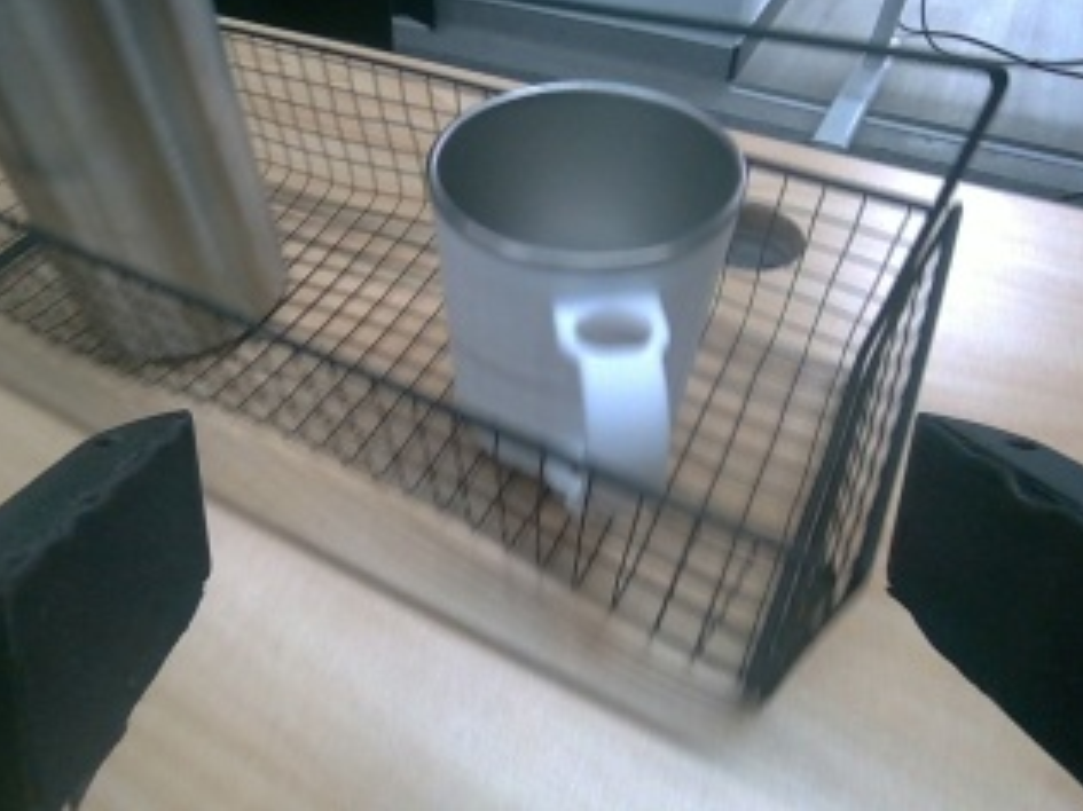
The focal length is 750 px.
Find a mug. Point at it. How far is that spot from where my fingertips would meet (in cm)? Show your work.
Where the fingertips would meet: pixel (539, 441), depth ≈ 11.2 cm
Mug: pixel (589, 280), depth ≈ 18.0 cm
Forward = object depth - fingertip depth = 18.0 - 11.2 = 6.8 cm
Right of the fingertips ≈ 1.7 cm
Down from the fingertips ≈ -3.5 cm
Distance = √(forward² + right² + down²) = √(6.8² + 1.7² + (-3.5)²) = 7.8 cm
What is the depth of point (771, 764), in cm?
19.9
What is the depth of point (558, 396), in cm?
20.4
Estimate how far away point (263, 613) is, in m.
0.235
